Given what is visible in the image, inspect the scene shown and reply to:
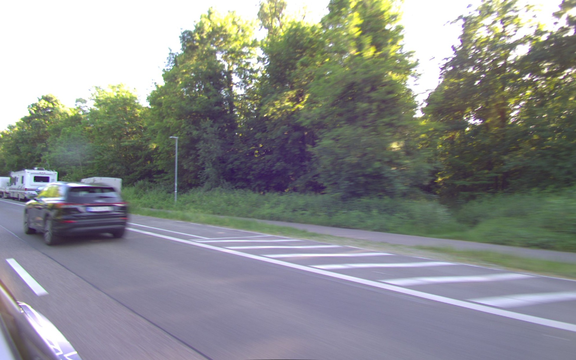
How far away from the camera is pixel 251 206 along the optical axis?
17677mm

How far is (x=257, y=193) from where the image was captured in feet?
69.3

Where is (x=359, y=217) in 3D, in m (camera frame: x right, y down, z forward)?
(3.20, 1.59, 12.64)

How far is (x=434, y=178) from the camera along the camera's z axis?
13241mm

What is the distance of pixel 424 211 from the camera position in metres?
11.9

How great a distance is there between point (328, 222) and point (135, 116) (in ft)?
112

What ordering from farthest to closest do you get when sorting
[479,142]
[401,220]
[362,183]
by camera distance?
[479,142] → [362,183] → [401,220]

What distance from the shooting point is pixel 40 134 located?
54778 mm

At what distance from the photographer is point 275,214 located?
15105 mm

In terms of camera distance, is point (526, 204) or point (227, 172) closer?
point (526, 204)

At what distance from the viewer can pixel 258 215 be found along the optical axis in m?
15.9

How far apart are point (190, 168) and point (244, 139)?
5481 millimetres

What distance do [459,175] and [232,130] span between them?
2233 centimetres

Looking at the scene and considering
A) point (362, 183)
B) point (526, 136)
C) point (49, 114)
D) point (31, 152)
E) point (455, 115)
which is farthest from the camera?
point (49, 114)

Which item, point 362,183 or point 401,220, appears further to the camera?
point 362,183

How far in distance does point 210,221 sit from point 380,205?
7390 mm

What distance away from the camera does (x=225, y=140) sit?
1051 inches

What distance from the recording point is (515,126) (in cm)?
2169

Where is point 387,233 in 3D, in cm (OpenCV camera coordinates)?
(387, 198, 1112)

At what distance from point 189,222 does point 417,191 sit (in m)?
10.9

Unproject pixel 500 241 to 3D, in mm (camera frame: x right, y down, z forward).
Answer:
(6537, 1816, 8999)

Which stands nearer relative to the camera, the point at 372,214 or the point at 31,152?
the point at 372,214

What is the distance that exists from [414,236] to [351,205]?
3508mm
